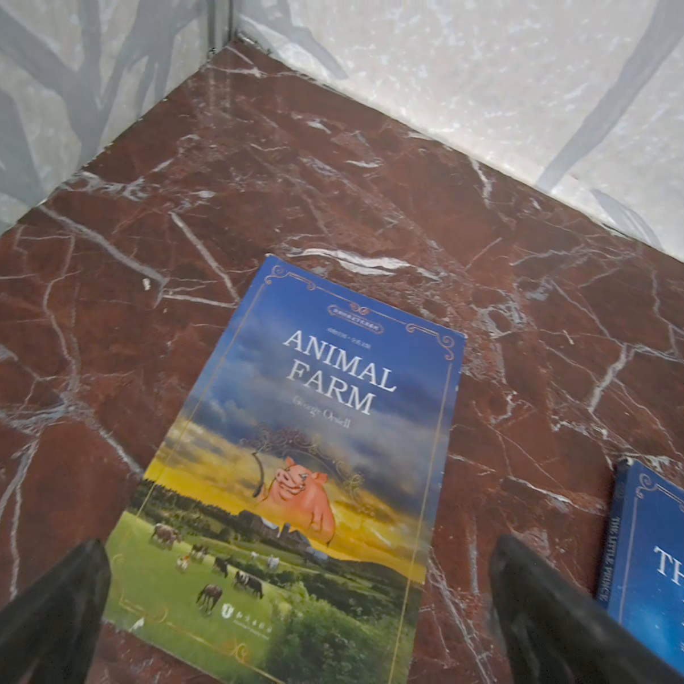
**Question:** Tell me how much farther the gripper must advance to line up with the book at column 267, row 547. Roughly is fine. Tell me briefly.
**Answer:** Roughly 6 centimeters.

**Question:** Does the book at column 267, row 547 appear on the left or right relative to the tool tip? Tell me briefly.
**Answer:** The book at column 267, row 547? left.

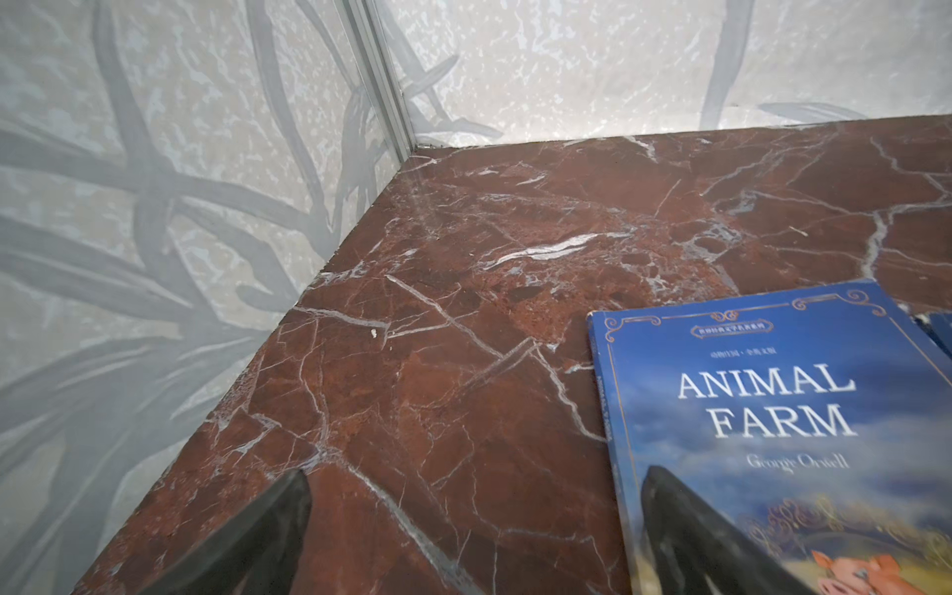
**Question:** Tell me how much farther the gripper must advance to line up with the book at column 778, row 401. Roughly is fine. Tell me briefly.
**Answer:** Roughly 6 centimeters.

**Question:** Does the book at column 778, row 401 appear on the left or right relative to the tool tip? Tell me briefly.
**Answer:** The book at column 778, row 401? right.

